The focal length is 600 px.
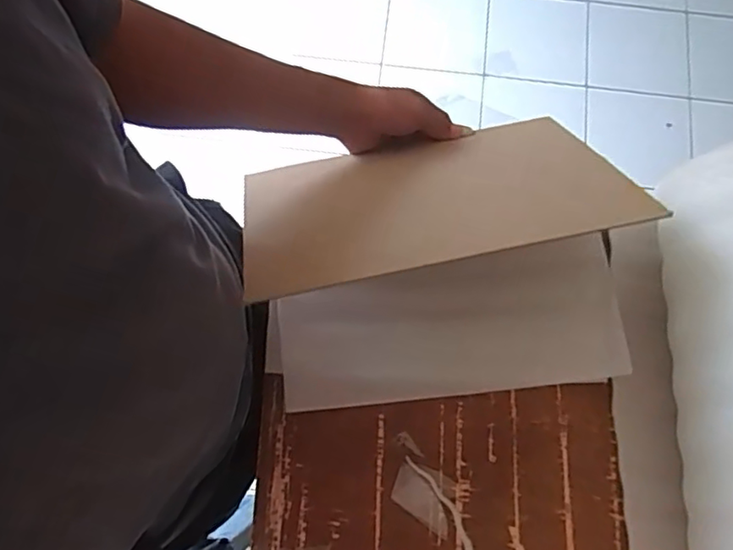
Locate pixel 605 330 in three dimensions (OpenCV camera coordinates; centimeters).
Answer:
(23.0, 5.3, 57.4)

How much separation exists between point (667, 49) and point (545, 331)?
169.3cm

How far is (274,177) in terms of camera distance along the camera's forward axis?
2.065ft

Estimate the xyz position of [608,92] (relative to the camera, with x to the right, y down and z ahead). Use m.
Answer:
(0.736, -0.553, 1.809)

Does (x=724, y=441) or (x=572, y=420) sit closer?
(x=724, y=441)

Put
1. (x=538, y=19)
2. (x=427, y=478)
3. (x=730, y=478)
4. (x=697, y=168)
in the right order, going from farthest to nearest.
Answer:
(x=538, y=19) → (x=427, y=478) → (x=697, y=168) → (x=730, y=478)

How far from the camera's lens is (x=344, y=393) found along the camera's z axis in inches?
23.22

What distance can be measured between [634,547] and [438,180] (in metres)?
0.39

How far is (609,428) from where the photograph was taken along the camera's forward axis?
23.28 inches

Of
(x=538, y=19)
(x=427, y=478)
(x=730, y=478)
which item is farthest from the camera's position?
(x=538, y=19)

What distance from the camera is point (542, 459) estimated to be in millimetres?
593

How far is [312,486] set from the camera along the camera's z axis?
58.6cm

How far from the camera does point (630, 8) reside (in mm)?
1932

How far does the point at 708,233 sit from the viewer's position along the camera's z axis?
19.53 inches

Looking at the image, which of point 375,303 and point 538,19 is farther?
point 538,19

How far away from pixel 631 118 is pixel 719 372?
152.0 cm

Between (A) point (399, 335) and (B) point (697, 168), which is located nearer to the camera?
(B) point (697, 168)

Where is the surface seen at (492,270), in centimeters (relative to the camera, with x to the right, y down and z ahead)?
(13.0, -0.5, 61.7)

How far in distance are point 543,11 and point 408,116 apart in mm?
1553

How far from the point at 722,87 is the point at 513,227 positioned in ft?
5.69

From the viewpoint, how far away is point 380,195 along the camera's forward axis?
55.5cm

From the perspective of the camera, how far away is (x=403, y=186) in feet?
1.84

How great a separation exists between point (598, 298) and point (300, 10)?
1748mm
